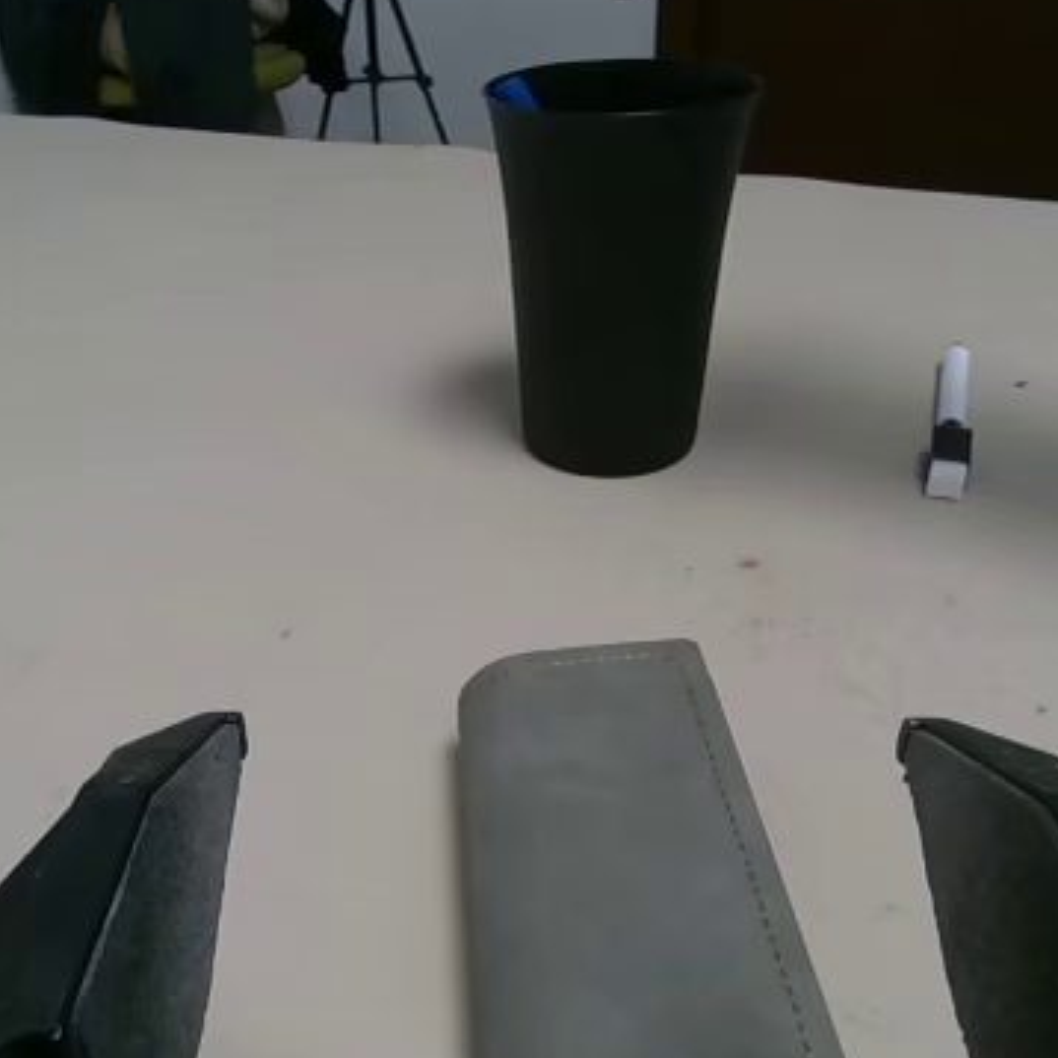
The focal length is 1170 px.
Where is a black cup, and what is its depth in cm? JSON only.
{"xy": [622, 152], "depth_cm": 31.3}
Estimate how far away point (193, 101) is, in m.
1.472
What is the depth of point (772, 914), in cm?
19.6
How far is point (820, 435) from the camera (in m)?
0.398
